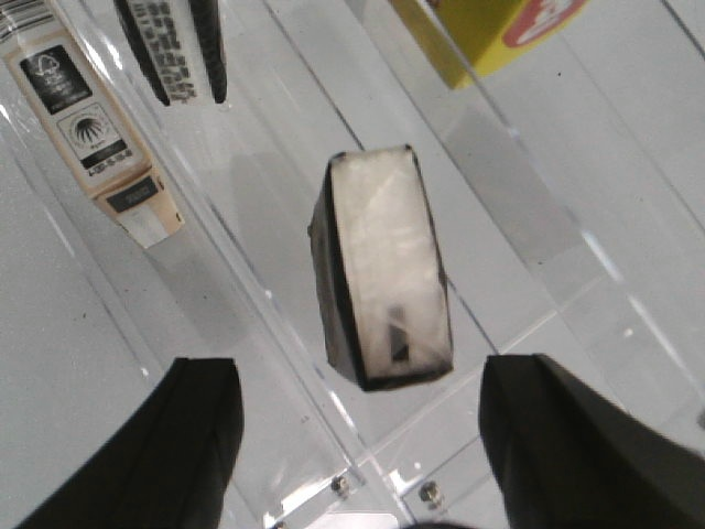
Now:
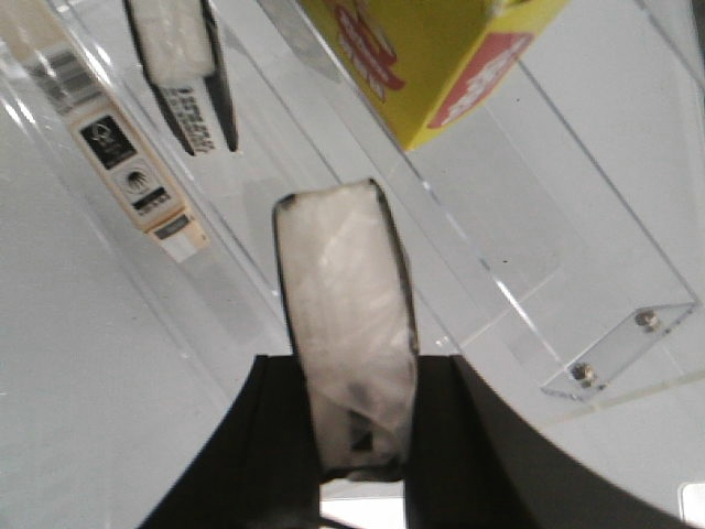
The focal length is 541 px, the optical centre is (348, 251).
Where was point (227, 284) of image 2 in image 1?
[205, 280]
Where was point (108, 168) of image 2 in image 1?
[53, 113]
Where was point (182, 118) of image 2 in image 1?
[152, 41]
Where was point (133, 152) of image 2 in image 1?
[88, 94]
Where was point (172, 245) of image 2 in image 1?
[134, 221]
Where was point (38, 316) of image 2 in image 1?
out of view
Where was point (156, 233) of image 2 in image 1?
[111, 201]
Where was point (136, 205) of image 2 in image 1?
[85, 162]
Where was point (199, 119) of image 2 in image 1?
[176, 45]
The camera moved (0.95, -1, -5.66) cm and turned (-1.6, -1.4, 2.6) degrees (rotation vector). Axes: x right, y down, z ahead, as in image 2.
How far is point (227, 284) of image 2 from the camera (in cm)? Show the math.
Same point in image 1: (205, 280)
Lens distortion: small
Corrected for the turn = (205, 280) rotated by (1.6, 1.4, -2.6) degrees = (220, 271)
Disparity in y = 271 - 284 = -13 px
Pixels from centre = 271 - 251 = 20 px
Depth = (focal length · move down - pixels from centre · move ahead) / disparity = (541 · (-1) - 20 · (-5.66)) / (-13) = (-541 - (-113.2)) / (-13) = -427.8 / (-13) = 32.9 cm
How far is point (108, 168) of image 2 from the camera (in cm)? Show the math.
Same point in image 1: (53, 113)
Lens distortion: small
Corrected for the turn = (53, 113) rotated by (1.6, 1.4, -2.6) degrees = (62, 112)
Disparity in y = 112 - 168 = -56 px
Pixels from centre = 112 - 251 = -139 px
Depth = (focal length · move down - pixels from centre · move ahead) / disparity = (541 · (-1) - (-139) · (-5.66)) / (-56) = (-541 - 786.74) / (-56) = -1327.74 / (-56) = 23.7 cm
